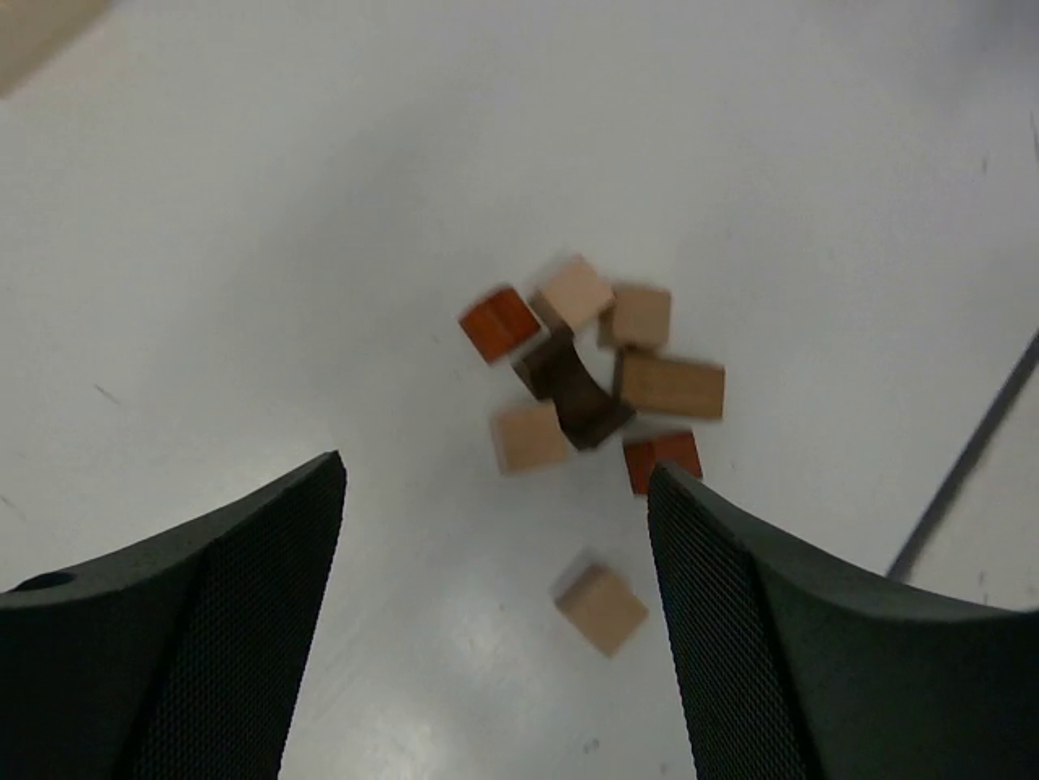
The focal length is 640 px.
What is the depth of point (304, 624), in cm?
12.5
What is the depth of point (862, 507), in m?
0.36
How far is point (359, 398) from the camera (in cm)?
32.3
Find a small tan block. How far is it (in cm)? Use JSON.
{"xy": [601, 605], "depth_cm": 29.9}
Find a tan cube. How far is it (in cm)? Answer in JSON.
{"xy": [637, 324], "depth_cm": 32.3}
